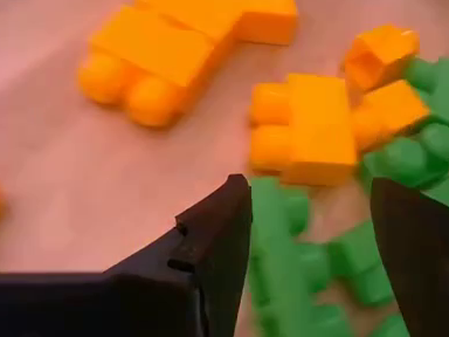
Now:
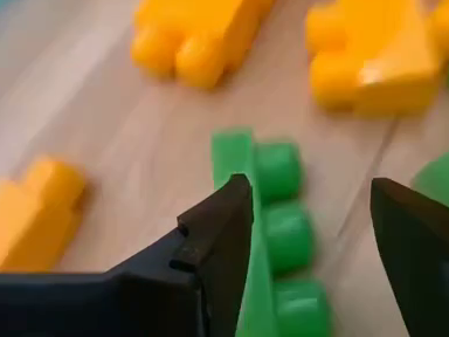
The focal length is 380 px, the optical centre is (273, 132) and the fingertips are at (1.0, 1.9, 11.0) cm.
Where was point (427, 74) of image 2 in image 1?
[348, 163]
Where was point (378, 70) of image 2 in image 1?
[312, 152]
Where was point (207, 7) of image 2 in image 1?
[169, 56]
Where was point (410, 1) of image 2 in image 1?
[343, 101]
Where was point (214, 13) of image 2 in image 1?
[175, 62]
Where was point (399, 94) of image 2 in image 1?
[323, 173]
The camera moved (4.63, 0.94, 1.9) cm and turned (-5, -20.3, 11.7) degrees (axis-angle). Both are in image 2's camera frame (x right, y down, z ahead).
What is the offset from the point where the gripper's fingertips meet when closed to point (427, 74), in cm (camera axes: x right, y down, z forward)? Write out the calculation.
In image 1: (348, 163)
Lens distortion: small
Without the rotation = (348, 163) rotated by (5, 20.3, -11.7) degrees = (506, 98)
Shift in x = 506 − 427 = 79 px
Pixels from centre = 506 − 273 = 233 px
Depth = (focal length × move right − pixels from centre × move ahead) / shift = (380 × 4.63 − 233 × 1.9) / 79 = (1759.4 − 442.7) / 79 = 1316.7 / 79 = 16.7 cm
Right of the camera = (x − centre x) × depth / focal length = (427 − 273) × 16.7 / 380 = 6.8 cm
Down from the camera = (y − centre y) × depth / focal length = (74 − 132) × 16.7 / 380 = -2.5 cm
From the fingertips = (right, down, depth) − fingertips = (6.8, -2.5, 16.7) − (1.0, 1.9, 11.0) = (5.8, -4.4, 5.7) cm
Between the fingers? no
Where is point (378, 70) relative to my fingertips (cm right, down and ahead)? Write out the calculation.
In image 1: (312, 152)
Lens distortion: small
Without the rotation = (312, 152) rotated by (5, 20.3, -11.7) degrees = (459, 95)
Shift in x = 459 − 378 = 81 px
Pixels from centre = 459 − 273 = 186 px
Depth = (focal length × move right − pixels from centre × move ahead) / shift = (380 × 4.63 − 186 × 1.9) / 81 = (1759.4 − 353.4) / 81 = 1406 / 81 = 17.4 cm
Right of the camera = (x − centre x) × depth / focal length = (378 − 273) × 17.4 / 380 = 4.8 cm
Down from the camera = (y − centre y) × depth / focal length = (70 − 132) × 17.4 / 380 = -2.8 cm
From the fingertips = (right, down, depth) − fingertips = (4.8, -2.8, 17.4) − (1.0, 1.9, 11.0) = (3.8, -4.7, 6.4) cm
Between the fingers? no
